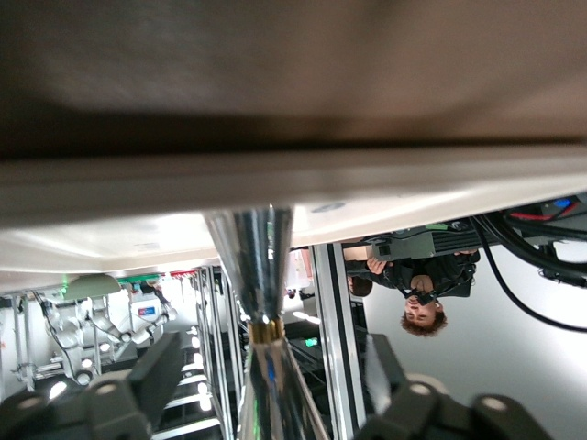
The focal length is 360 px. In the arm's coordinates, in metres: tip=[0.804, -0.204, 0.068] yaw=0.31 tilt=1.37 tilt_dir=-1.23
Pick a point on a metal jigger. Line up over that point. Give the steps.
Metal jigger: at (251, 238)
Spot straight below the gripper: (254, 228)
Gap right in the image ≈ 0.006 m
Gap up in the image ≈ 0.067 m (measured parallel to the ground, though from here the point appears below the landing spot)
Image right, in the arm's axes = (cos(yaw), sin(yaw)) = (cos(0.31), sin(0.31)) = (0.952, 0.305)
Image up, in the arm's axes = (-sin(yaw), cos(yaw)) = (-0.305, 0.952)
Move = gap right × image right + gap up × image up = 0.006 × (0.952, 0.305) + 0.067 × (-0.305, 0.952) = (-0.015, 0.066) m
New position = tip + move = (0.804, -0.204) + (-0.015, 0.066) = (0.789, -0.138) m
Length of the move = √((-0.015)² + 0.066²) = 0.068 m
Lined up to begin with (within 0.02 m)? 0.068 ≥ 0.02, so no
